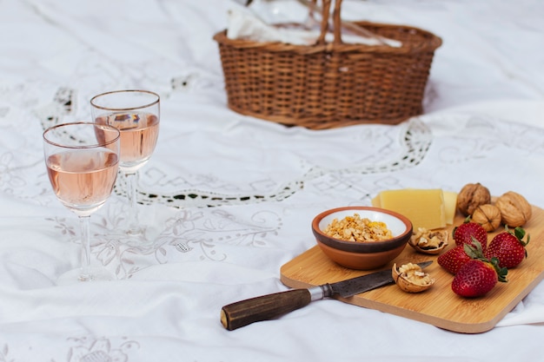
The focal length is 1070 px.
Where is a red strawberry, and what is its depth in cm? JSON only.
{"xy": [478, 278], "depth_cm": 97.0}
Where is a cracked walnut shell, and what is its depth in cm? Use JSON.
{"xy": [411, 278], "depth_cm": 99.0}
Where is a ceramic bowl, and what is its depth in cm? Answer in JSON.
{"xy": [362, 249], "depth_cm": 102.0}
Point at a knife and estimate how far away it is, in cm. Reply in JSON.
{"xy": [299, 299], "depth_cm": 98.0}
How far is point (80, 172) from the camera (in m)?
0.951
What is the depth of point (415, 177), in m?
1.390
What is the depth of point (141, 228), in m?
1.162
